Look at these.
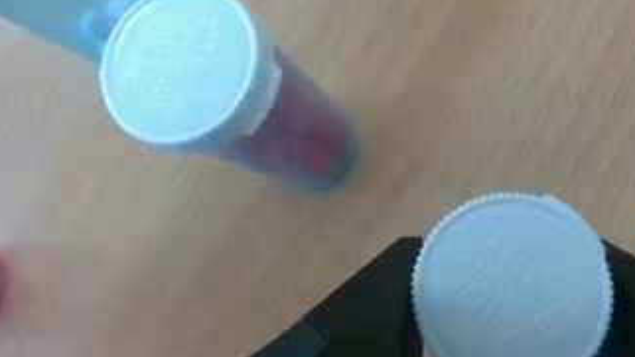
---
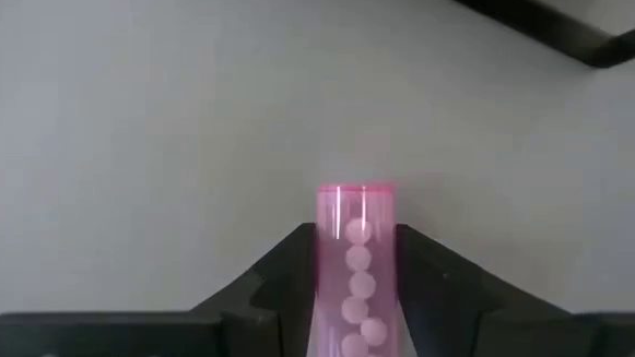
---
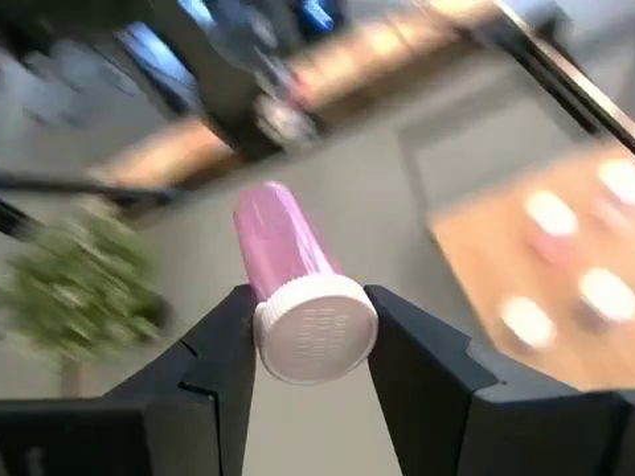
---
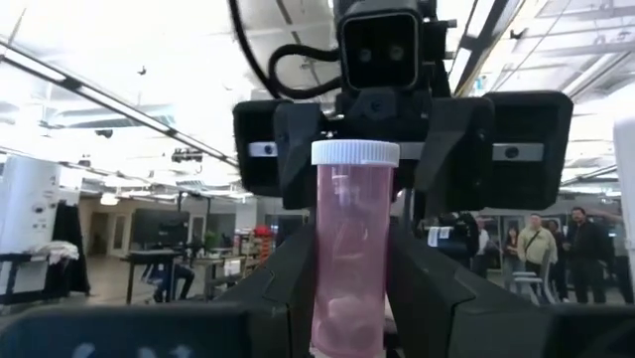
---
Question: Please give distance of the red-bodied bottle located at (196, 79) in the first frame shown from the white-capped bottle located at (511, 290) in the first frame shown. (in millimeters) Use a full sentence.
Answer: Going straight from the red-bodied bottle located at (196, 79) in the first frame shown to the white-capped bottle located at (511, 290) in the first frame shown covers 56 mm.

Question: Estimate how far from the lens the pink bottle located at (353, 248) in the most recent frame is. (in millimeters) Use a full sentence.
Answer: The camera sees the pink bottle located at (353, 248) in the most recent frame at a depth of 92 mm.

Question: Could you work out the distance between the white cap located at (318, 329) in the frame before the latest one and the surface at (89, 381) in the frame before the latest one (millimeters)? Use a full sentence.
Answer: The real-world distance between the white cap located at (318, 329) in the frame before the latest one and the surface at (89, 381) in the frame before the latest one is approximately 619 mm.

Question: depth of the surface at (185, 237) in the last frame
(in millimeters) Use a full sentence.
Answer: The surface at (185, 237) in the last frame sits 3789 mm from the camera.

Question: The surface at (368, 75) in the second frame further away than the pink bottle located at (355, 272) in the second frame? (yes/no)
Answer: yes

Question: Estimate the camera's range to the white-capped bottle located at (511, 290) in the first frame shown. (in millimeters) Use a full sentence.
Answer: Seen from the camera, the white-capped bottle located at (511, 290) in the first frame shown lies at a depth of 85 mm.

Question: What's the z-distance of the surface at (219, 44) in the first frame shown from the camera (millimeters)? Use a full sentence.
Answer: The surface at (219, 44) in the first frame shown appears at a camera distance of 101 mm.

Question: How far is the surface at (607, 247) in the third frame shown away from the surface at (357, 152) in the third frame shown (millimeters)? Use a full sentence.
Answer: Taking depth into account, the surface at (607, 247) in the third frame shown and the surface at (357, 152) in the third frame shown are 315 mm apart.

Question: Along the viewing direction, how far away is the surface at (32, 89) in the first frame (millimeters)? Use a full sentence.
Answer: The surface at (32, 89) in the first frame sits 188 mm from the camera.

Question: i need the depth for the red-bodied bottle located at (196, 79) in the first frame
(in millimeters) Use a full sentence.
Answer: The distance from the camera to the red-bodied bottle located at (196, 79) in the first frame comes out to 101 mm.

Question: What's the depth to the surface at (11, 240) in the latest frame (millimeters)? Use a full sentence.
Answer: The estimated depth of the surface at (11, 240) in the latest frame from the camera is 3805 mm.

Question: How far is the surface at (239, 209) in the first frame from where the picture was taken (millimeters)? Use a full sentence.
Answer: From where the picture was taken, the surface at (239, 209) in the first frame is about 163 mm away.

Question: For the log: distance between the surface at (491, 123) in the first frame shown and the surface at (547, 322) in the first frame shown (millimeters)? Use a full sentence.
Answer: The real-world distance between the surface at (491, 123) in the first frame shown and the surface at (547, 322) in the first frame shown is approximately 72 mm.

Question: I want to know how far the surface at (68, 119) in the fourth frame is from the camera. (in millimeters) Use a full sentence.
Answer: The distance between the lens and the surface at (68, 119) in the fourth frame is 3652 mm.

